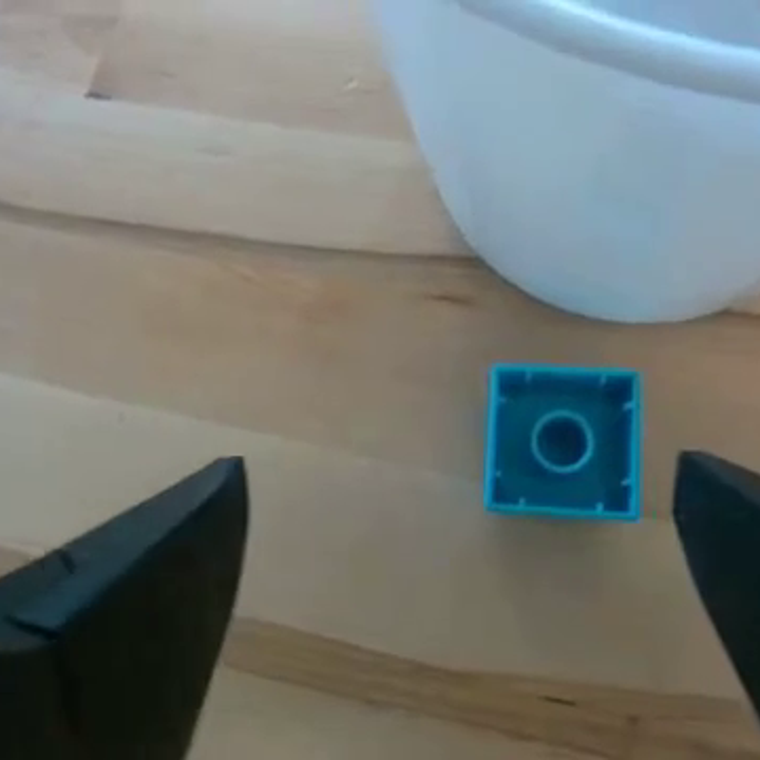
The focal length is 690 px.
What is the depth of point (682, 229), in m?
0.109
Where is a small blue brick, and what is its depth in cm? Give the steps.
Pixel: (562, 442)
Endpoints: (485, 439), (641, 446)
Size in pixels = sqrt((641 - 485)^2 + (446 - 439)^2) = 156 px
True size: about 3.3 cm
Distance from the camera = focal length * true size / size in pixels = 690 * 3.3 / 156 = 14.6 cm
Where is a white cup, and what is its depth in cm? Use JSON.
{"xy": [712, 127], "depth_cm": 7.5}
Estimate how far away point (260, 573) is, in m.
0.170
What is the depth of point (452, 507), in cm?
16.9
